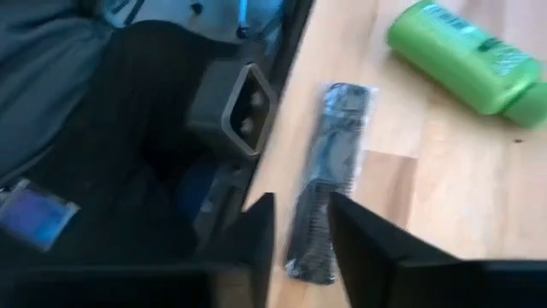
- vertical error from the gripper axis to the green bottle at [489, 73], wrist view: Up by 4.5 centimetres
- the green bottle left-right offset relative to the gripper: Right by 10.5 centimetres
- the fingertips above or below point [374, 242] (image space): Above
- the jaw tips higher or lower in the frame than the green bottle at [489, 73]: Lower
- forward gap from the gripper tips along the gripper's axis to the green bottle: 6.2 centimetres
